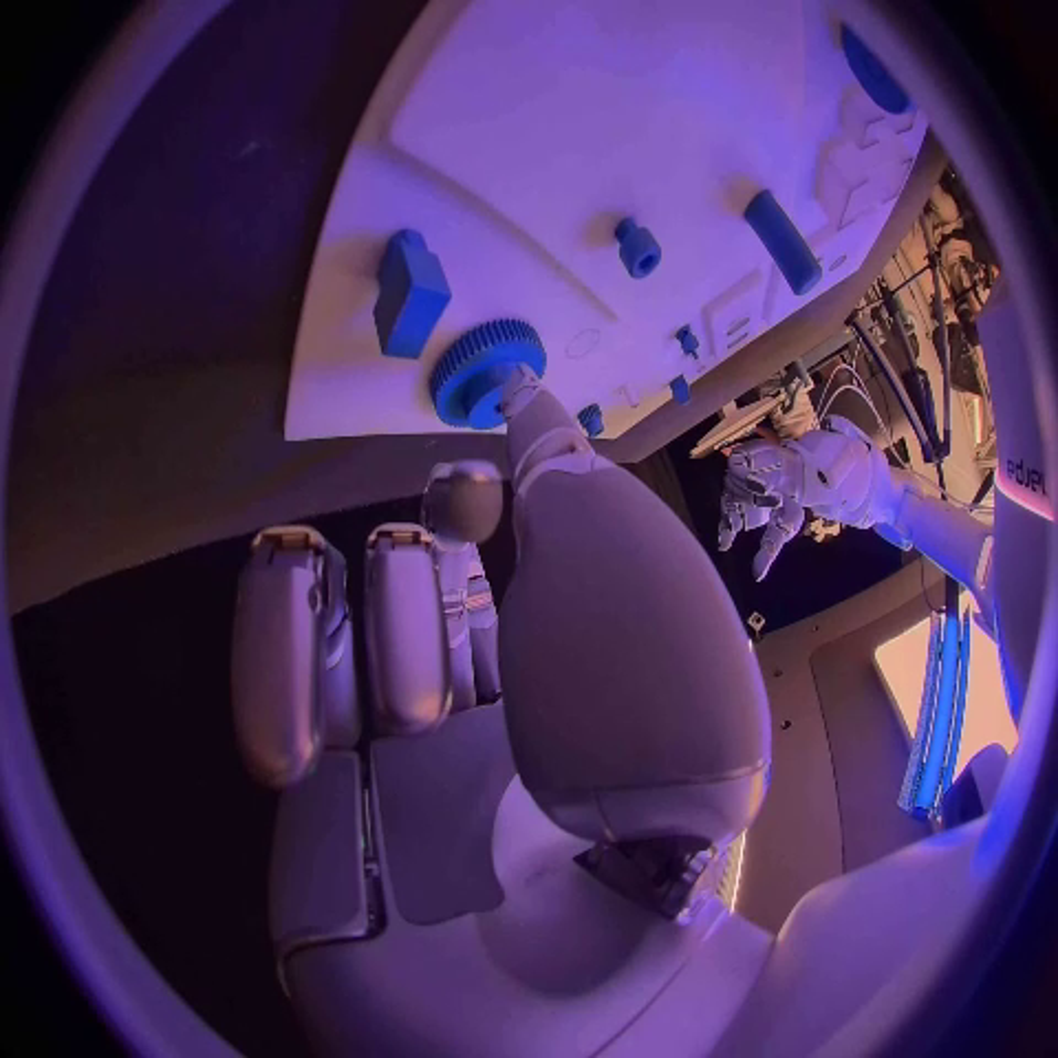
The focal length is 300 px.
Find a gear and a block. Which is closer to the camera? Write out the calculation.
Gear: pixel (483, 369), depth ≈ 12.8 cm
Block: pixel (411, 289), depth ≈ 6.3 cm
Compare the depths: 6.3 < 12.8
Answer: block
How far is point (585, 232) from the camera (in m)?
0.09
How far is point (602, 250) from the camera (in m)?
0.10
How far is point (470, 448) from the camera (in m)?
0.24
